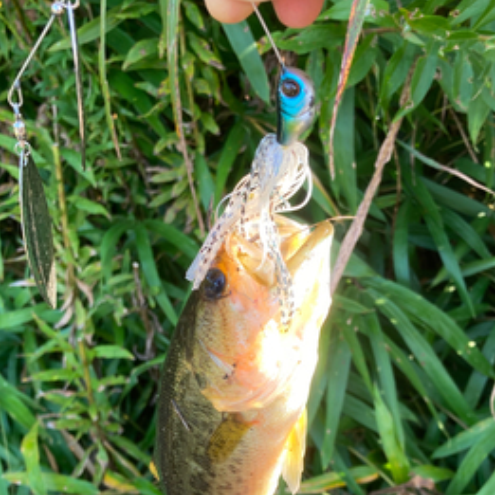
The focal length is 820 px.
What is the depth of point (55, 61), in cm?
46.2
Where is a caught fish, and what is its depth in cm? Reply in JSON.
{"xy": [236, 423], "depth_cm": 31.3}
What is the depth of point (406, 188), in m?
0.531
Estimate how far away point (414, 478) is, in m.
0.493
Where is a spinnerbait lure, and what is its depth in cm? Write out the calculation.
Location: (268, 188)
Opposite edges: (196, 289), (304, 73)
Apparent size = sqrt((304 - 196)^2 + (289 - 73)^2) = 241 px
Real size: about 7.9 cm
Depth = focal length * real size / apparent size = 820 * 7.9 / 241 = 26.9 cm
